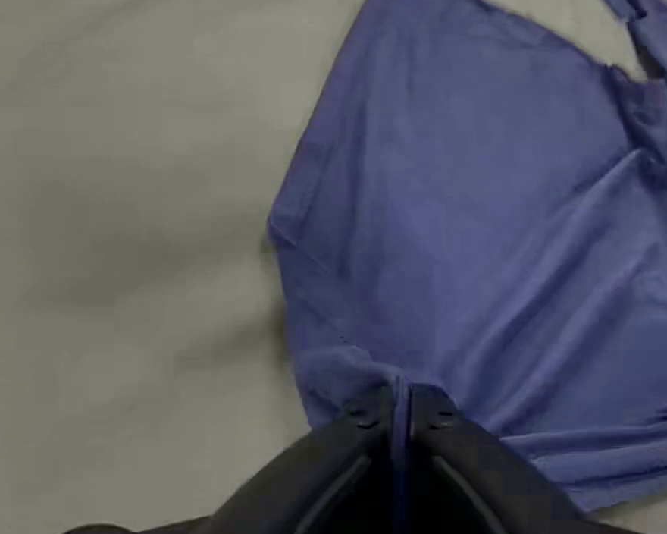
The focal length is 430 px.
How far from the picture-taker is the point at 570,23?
1.062 feet

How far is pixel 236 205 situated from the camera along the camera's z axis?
0.663 feet

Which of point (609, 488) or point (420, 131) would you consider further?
point (420, 131)

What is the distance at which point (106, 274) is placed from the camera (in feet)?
0.596

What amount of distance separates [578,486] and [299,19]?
30.4 cm

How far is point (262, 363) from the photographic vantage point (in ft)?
0.607

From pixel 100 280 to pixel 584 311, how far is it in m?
0.245

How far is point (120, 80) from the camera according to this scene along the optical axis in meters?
0.208

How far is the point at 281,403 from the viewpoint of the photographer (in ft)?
0.597

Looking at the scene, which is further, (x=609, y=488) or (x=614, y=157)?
(x=614, y=157)

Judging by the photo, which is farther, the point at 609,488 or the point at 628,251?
the point at 628,251

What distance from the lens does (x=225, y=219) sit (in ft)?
0.653

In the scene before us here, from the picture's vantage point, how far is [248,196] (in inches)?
8.08

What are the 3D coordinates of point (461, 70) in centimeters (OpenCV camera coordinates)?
(8.1, -12.8, 25.1)

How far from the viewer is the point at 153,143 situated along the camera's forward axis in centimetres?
20.2

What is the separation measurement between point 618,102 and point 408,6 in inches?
6.94

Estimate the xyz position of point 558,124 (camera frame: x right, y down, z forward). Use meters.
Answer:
(0.126, -0.079, 0.209)

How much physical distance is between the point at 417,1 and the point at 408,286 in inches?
9.06

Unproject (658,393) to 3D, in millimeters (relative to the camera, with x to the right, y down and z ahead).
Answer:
(192, 85, 206)

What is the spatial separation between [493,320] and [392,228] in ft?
0.232

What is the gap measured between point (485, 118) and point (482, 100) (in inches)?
0.57
